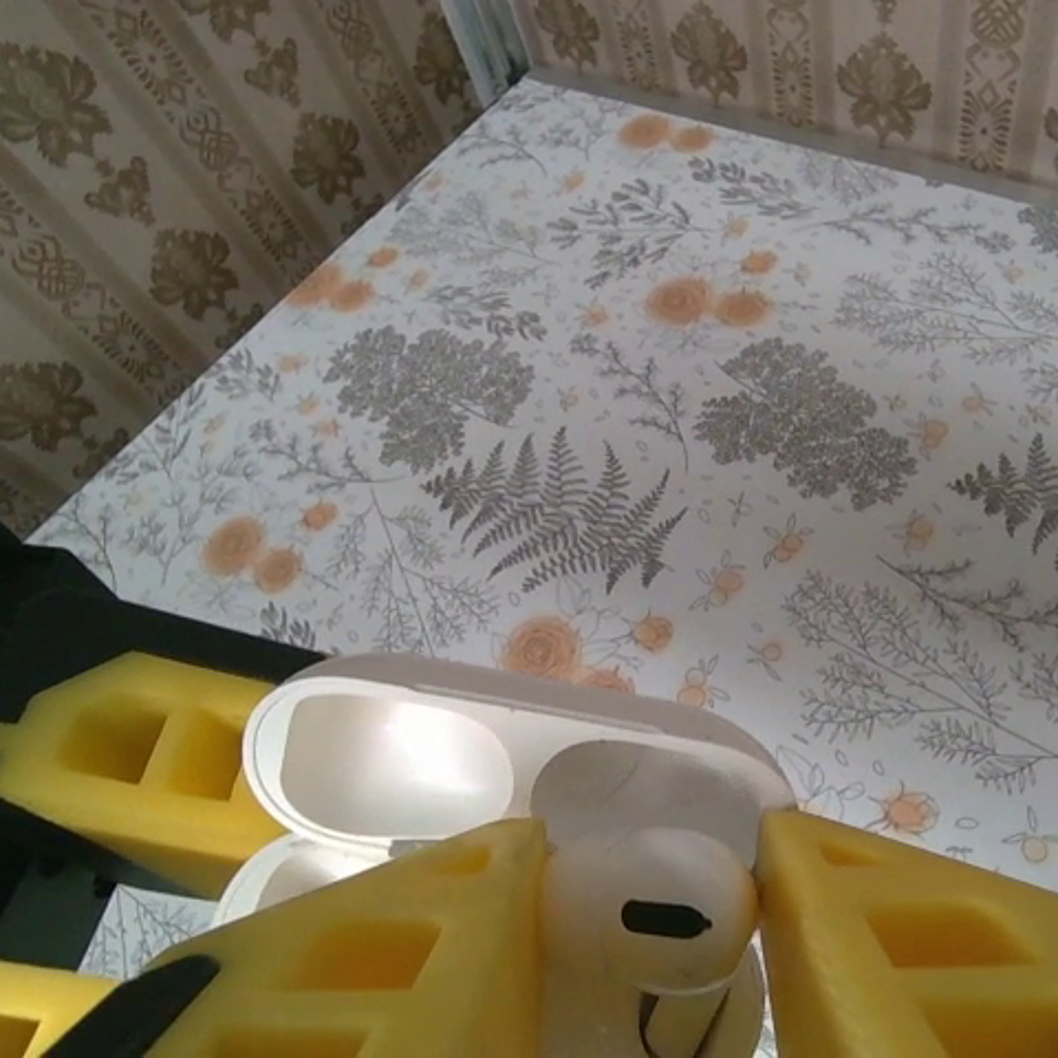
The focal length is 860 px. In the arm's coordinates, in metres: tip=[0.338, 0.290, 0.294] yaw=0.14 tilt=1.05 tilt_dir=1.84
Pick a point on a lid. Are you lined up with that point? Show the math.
Lid: pixel (375, 750)
Where the gripper would land if lowered straight down: (654, 856)
Gap right in the image ≈ -0.027 m
Gap up in the image ≈ 0.009 m
Image right, in the arm's axes = (cos(yaw), sin(yaw)) = (cos(0.14), sin(0.14)) = (0.990, 0.140)
Image up, in the arm's axes = (-sin(yaw), cos(yaw)) = (-0.140, 0.990)
Move = gap right · image right + gap up · image up = -0.027 · (0.990, 0.140) + 0.009 · (-0.140, 0.990) = (-0.028, 0.005) m
New position = tip + move = (0.338, 0.290) + (-0.028, 0.005) = (0.310, 0.295) m
Length of the move = √((-0.028)² + 0.005²) = 0.028 m
Lined up (within 0.02 m)? 0.028 ≥ 0.02, so no
